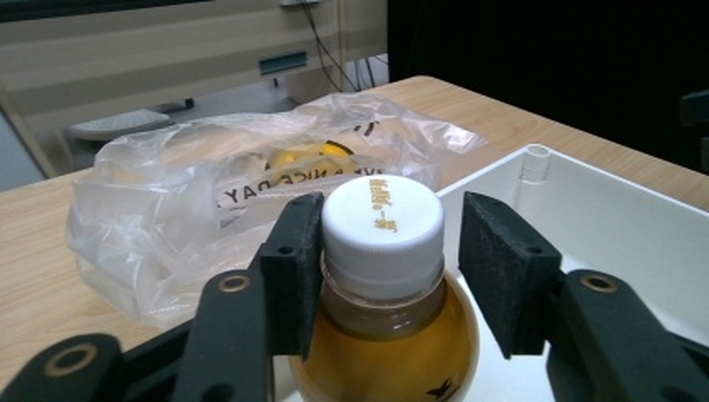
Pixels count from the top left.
[INFO] depth reading for the surface at [397, 106]: 35.2cm.
[INFO] straight-line distance the surface at [410, 146] to the surface at [397, 106]: 4.2cm.
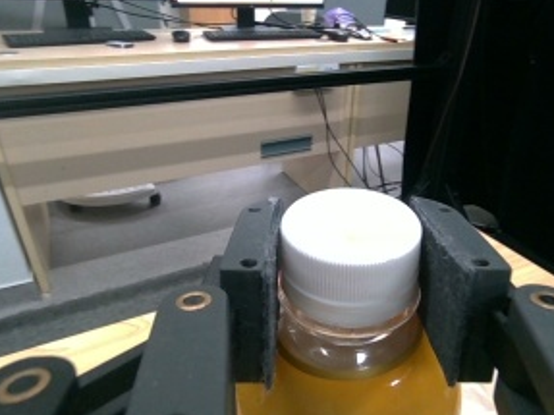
[INFO] depth reading for the surface at [261, 141]: 152.9cm.
[INFO] straight-line distance the surface at [12, 192] to the surface at [255, 139]: 76.5cm.
